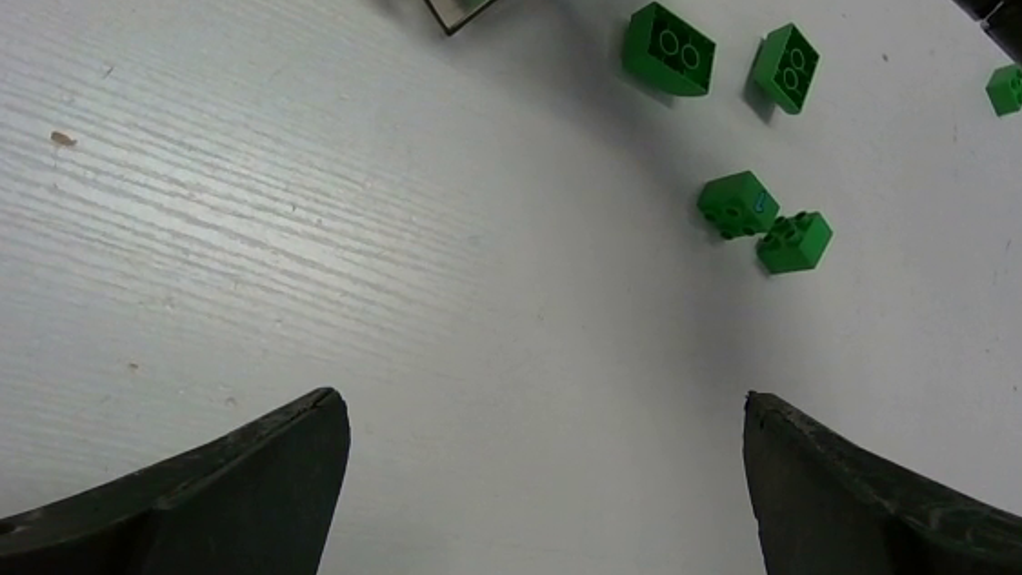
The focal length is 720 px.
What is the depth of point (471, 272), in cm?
32.7
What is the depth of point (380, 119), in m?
0.305
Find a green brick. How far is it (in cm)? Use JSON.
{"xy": [737, 202], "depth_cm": 39.4}
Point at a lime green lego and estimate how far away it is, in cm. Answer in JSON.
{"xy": [668, 55], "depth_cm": 37.8}
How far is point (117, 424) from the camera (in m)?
0.244
